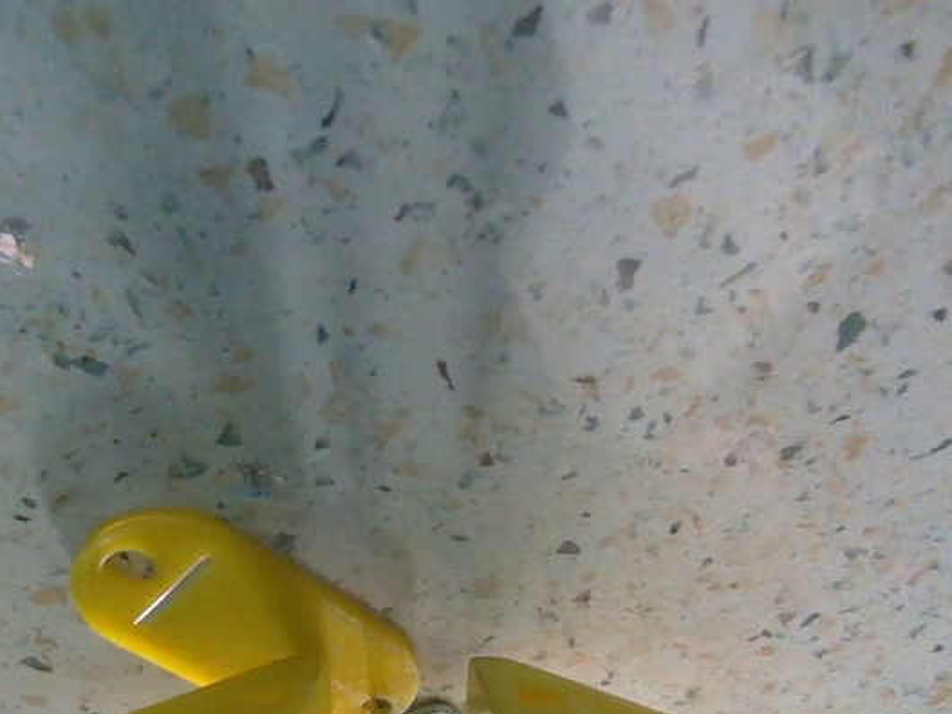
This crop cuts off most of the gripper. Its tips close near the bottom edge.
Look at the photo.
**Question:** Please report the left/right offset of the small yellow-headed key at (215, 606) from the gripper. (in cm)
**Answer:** The left/right gap between the gripper fingers and the small yellow-headed key at (215, 606) measures 2.2 cm left.

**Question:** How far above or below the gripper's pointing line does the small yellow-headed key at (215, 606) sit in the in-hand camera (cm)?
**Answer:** Looking through the wrist camera, the vertical separation between the gripper's forward line and the small yellow-headed key at (215, 606) is 1.6 cm up.

